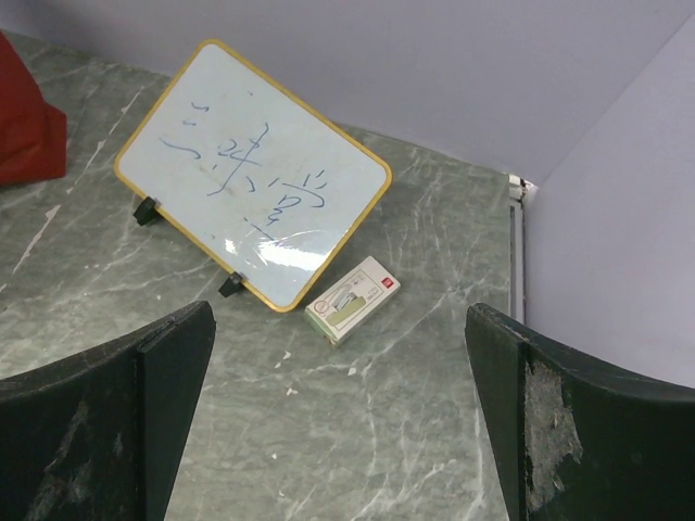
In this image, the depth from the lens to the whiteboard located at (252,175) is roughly 0.51 m.
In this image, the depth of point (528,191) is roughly 0.73 m.
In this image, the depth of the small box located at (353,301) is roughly 0.50 m.
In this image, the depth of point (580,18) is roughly 0.49 m.
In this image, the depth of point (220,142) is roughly 0.52 m.
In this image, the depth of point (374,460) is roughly 0.46 m.
